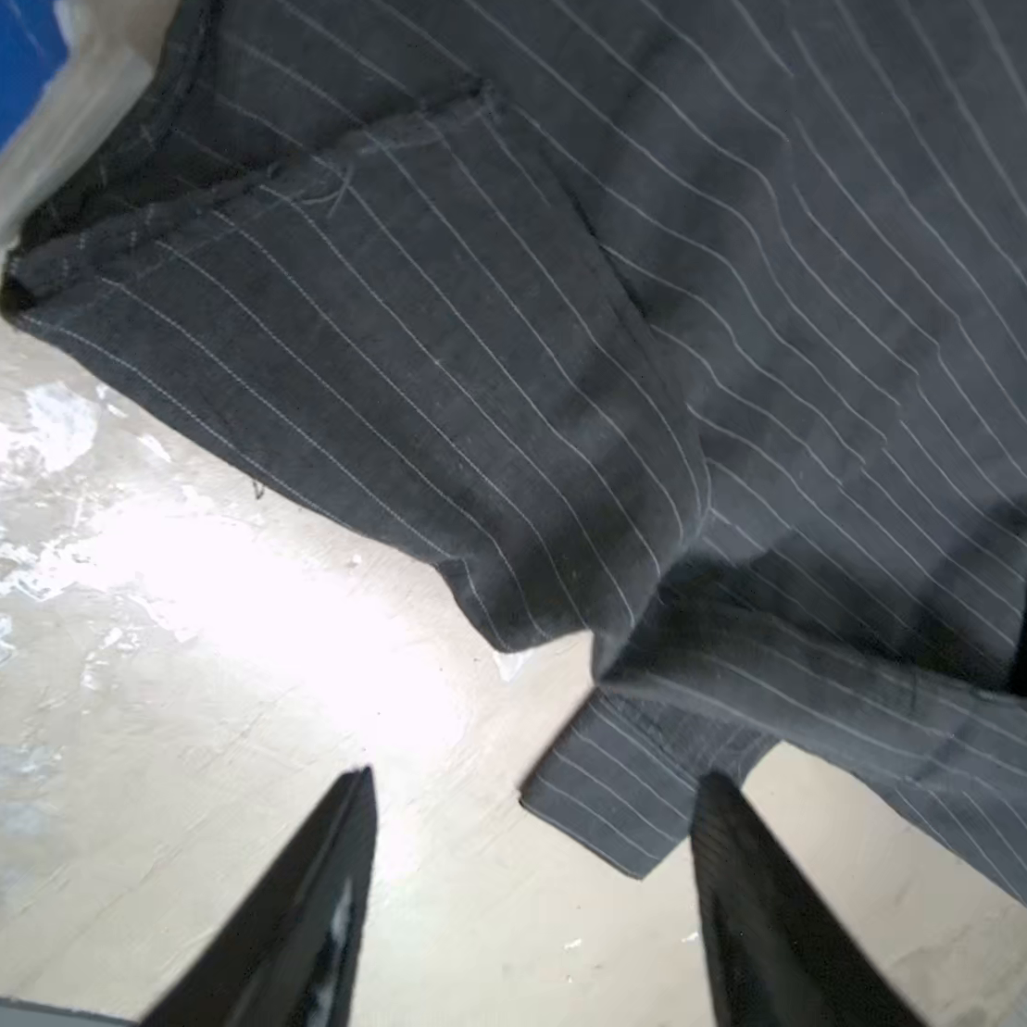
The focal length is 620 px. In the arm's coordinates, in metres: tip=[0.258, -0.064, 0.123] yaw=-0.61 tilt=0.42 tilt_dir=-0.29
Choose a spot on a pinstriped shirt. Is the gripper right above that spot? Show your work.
Pinstriped shirt: pixel (787, 300)
Spot straight below the gripper: (396, 536)
Error right in the picture ≈ 0.136 m
Error up in the picture ≈ 0.056 m
Picture right, in the arm's axes = (cos(yaw), sin(yaw)) = (cos(-0.61), sin(-0.61)) = (0.820, -0.573)
Picture up, in the arm's axes = (-sin(yaw), cos(yaw)) = (0.573, 0.820)
Move = error right · picture right + error up · picture up = 0.136 · (0.820, -0.573) + 0.056 · (0.573, 0.820) = (0.144, -0.032) m
Target = tip + move = (0.258, -0.064) + (0.144, -0.032) = (0.402, -0.096) m
Length of the move = √(0.144² + (-0.032)²) = 0.148 m
Lined up (within 0.02 m)? 0.148 ≥ 0.02, so no
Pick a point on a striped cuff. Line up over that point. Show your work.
Striped cuff: pixel (605, 810)
Spot straight below the gripper: (396, 536)
Error right in the picture ≈ 0.085 m
Error up in the picture ≈ -0.149 m
Picture right, in the arm's axes = (cos(yaw), sin(yaw)) = (cos(-0.61), sin(-0.61)) = (0.820, -0.573)
Picture up, in the arm's axes = (-sin(yaw), cos(yaw)) = (0.573, 0.820)
Move = error right · picture right + error up · picture up = 0.085 · (0.820, -0.573) + (-0.149) · (0.573, 0.820) = (-0.016, -0.171) m
Target = tip + move = (0.258, -0.064) + (-0.016, -0.171) = (0.242, -0.235) m
Length of the move = √((-0.016)² + (-0.171)²) = 0.172 m
Lined up before moving (within 0.02 m)? 0.172 ≥ 0.02, so no
